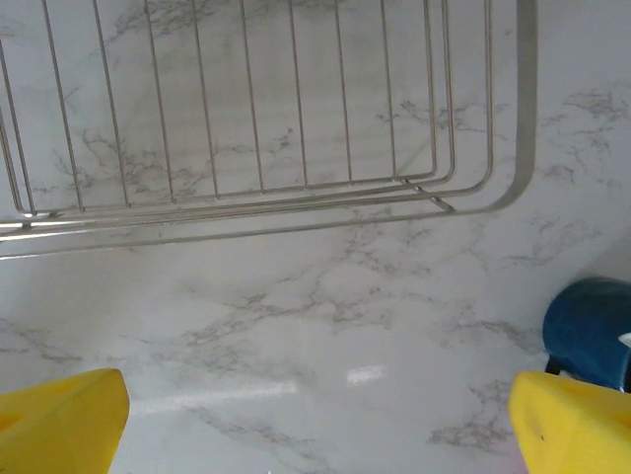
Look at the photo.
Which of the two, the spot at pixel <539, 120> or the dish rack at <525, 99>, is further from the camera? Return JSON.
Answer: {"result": "spot at pixel <539, 120>"}
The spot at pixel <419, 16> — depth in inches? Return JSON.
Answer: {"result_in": 10.7}
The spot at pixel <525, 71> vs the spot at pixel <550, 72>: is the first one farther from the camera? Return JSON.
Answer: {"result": false}
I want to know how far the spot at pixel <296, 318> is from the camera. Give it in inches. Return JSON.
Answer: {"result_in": 11.8}
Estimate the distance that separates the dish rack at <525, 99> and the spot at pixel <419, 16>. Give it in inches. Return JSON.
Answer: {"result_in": 5.3}
